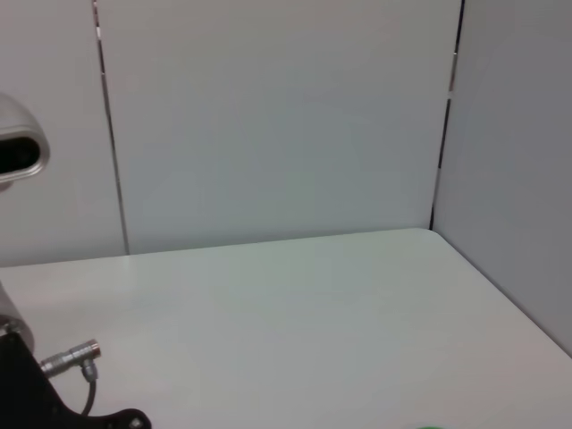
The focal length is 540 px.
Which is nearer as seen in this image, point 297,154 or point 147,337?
point 147,337

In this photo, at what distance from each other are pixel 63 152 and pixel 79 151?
1.7cm

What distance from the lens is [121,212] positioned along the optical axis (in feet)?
2.147

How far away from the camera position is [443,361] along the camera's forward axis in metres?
0.494

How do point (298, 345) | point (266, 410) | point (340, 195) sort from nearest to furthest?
point (266, 410), point (298, 345), point (340, 195)

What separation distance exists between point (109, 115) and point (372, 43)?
1.007 feet

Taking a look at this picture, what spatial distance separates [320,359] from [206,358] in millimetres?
103

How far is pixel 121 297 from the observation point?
0.580 m

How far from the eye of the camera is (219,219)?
68.3 cm

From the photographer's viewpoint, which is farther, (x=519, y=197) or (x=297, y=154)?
(x=297, y=154)

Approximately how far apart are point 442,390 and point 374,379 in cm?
5.8

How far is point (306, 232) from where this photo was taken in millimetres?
716

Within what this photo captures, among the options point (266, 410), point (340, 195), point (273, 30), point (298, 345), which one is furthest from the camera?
point (340, 195)

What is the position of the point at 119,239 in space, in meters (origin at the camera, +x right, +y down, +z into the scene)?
(-0.212, 0.030, 0.669)

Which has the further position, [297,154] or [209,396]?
[297,154]

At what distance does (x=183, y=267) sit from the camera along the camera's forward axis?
63.7cm

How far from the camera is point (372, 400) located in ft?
1.469

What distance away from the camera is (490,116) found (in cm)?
59.4

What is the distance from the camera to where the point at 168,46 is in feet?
1.911

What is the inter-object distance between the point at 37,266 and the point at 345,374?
386 millimetres

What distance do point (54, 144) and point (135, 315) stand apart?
21.5 cm

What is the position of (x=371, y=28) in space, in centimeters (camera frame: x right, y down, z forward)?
(9.0, -21.2, 61.5)

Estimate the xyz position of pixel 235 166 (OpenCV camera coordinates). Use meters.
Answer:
(-0.069, -0.060, 0.657)
